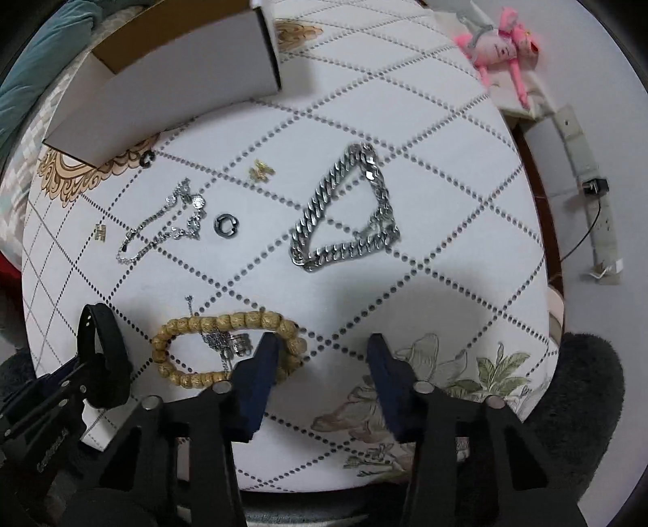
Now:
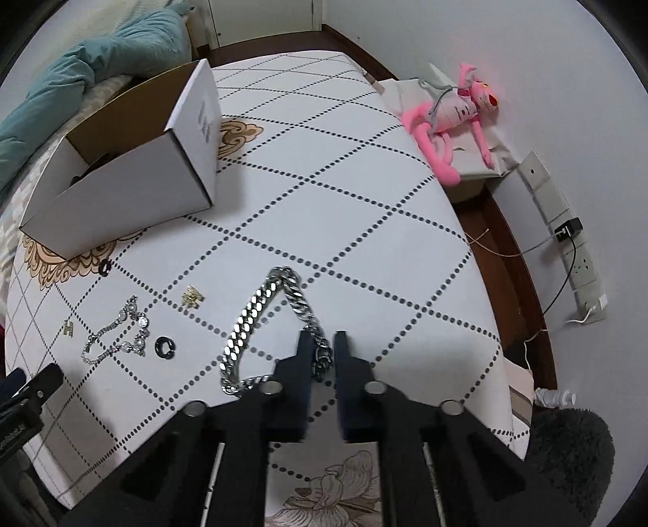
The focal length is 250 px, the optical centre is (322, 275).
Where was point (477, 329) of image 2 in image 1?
[528, 232]
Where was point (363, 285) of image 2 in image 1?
[434, 171]
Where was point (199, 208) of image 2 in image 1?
[264, 92]
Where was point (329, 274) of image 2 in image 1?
[404, 157]
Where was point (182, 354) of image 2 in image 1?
[247, 231]
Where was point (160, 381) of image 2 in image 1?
[217, 264]
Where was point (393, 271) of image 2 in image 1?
[460, 164]
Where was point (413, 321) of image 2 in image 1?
[477, 212]
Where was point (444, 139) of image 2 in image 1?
[481, 73]
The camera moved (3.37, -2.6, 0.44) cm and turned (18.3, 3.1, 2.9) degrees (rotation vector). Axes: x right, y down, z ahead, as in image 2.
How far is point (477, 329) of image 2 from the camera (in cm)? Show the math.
In image 1: (528, 232)
Lens distortion: too large to triangulate
Depth by eye ≈ 12.8 cm
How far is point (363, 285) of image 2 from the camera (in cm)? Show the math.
In image 1: (434, 171)
Lens distortion: too large to triangulate
Depth by eye ≈ 14.0 cm
